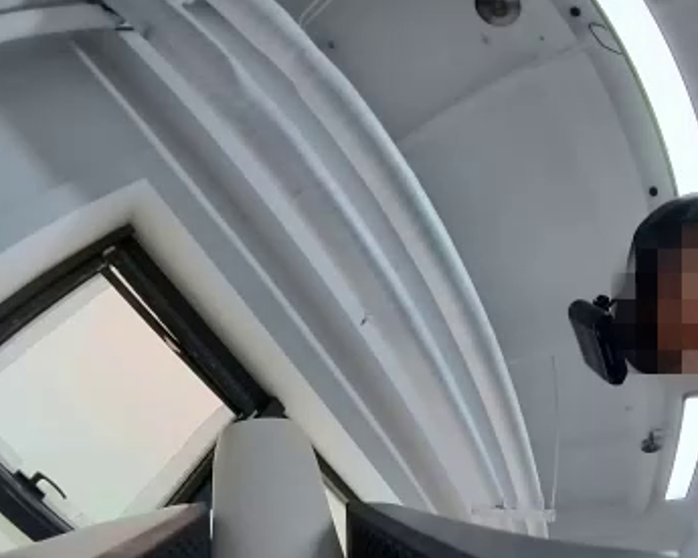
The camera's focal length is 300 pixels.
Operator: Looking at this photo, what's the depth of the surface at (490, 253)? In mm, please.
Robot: 1929 mm
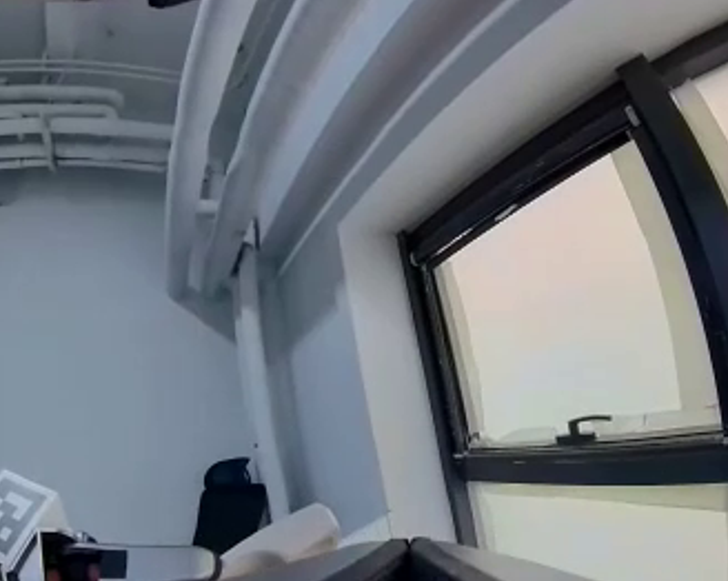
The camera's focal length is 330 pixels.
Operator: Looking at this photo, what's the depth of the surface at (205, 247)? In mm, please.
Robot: 1816 mm
